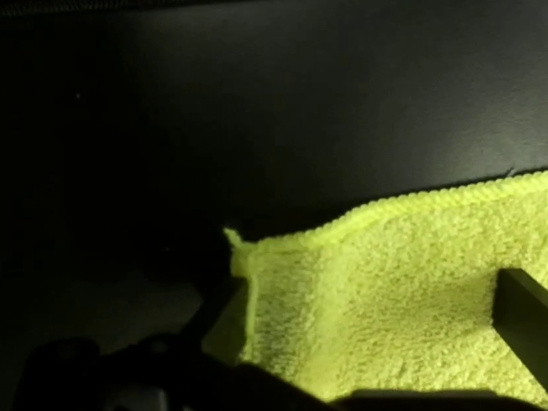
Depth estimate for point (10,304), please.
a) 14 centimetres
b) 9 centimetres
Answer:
a)
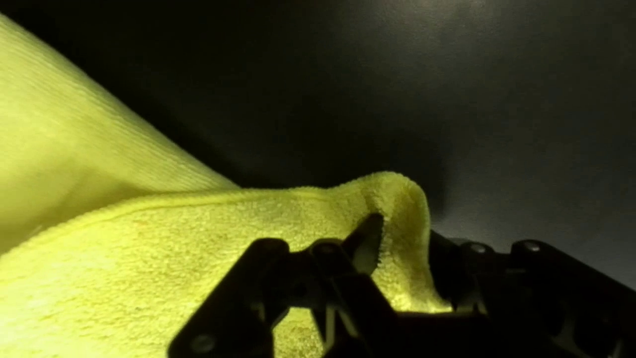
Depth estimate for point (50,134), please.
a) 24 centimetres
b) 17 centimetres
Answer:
b)
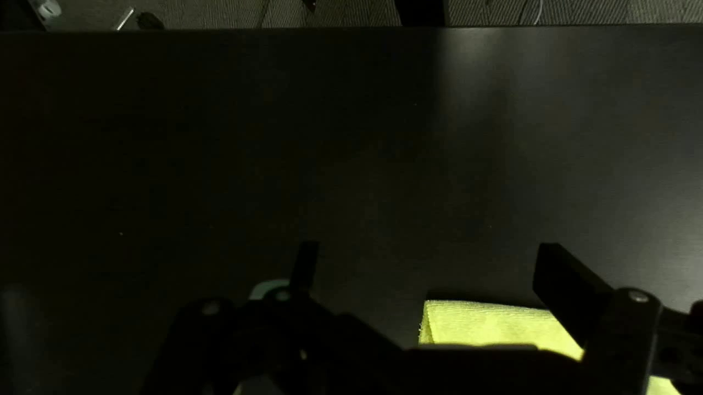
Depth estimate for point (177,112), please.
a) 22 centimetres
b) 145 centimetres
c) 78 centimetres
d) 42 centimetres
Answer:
d)
